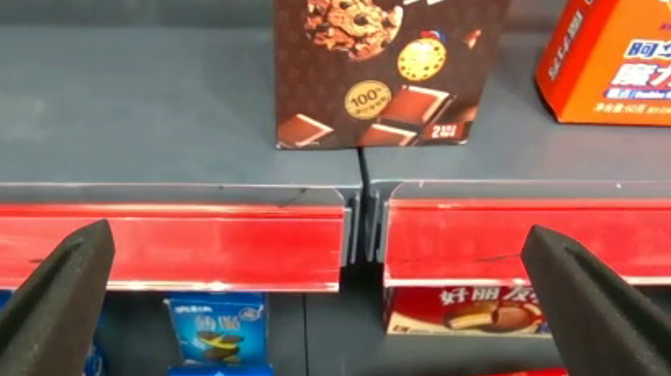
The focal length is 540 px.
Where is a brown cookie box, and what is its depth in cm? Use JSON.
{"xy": [387, 26], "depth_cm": 19.6}
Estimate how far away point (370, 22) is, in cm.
19.5
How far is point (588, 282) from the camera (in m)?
0.103
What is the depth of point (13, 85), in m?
0.276
